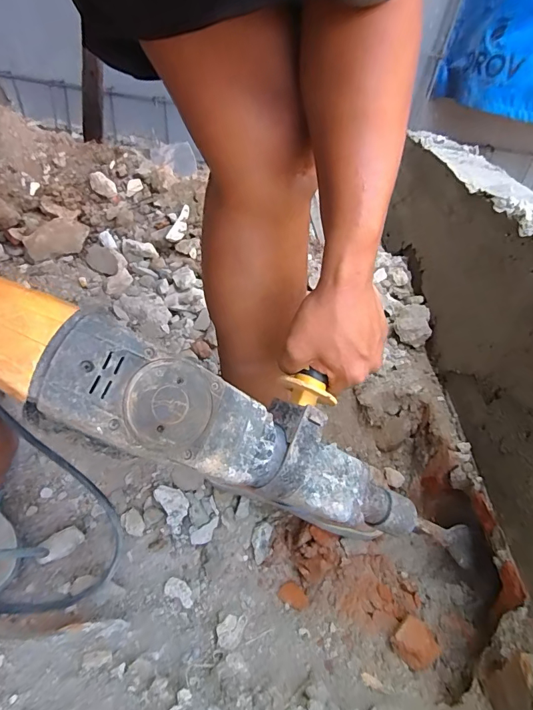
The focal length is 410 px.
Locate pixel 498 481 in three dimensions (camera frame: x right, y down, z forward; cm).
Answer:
(25.9, 14.1, 45.7)

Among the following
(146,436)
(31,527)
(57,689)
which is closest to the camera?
(146,436)

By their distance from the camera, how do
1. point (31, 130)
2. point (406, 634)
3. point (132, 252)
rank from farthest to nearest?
point (31, 130)
point (132, 252)
point (406, 634)

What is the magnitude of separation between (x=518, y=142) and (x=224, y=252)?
1.667m

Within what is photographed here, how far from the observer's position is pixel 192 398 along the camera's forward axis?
284 millimetres

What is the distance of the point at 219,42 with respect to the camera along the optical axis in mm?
317

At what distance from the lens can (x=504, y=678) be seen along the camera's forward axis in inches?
14.29

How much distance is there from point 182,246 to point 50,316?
56.2cm

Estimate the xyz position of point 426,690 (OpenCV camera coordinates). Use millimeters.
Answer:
(162, 339, 414)

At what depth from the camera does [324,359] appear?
34.1 centimetres

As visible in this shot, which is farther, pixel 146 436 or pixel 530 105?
pixel 530 105

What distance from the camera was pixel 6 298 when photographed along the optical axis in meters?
0.234

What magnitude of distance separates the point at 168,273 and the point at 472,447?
55.6 centimetres

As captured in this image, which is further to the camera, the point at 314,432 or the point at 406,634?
the point at 406,634

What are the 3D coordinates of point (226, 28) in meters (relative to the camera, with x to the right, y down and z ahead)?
(-0.030, -0.247, 0.311)

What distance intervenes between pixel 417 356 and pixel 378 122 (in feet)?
1.567

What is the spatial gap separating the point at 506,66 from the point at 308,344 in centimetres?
130.3

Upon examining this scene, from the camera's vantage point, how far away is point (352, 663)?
0.439m

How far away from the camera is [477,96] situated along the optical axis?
1251 mm

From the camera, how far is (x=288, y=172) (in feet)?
1.221

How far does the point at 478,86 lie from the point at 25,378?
1509 mm

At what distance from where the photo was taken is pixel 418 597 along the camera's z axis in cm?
48.7

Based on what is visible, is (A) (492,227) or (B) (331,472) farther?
(A) (492,227)
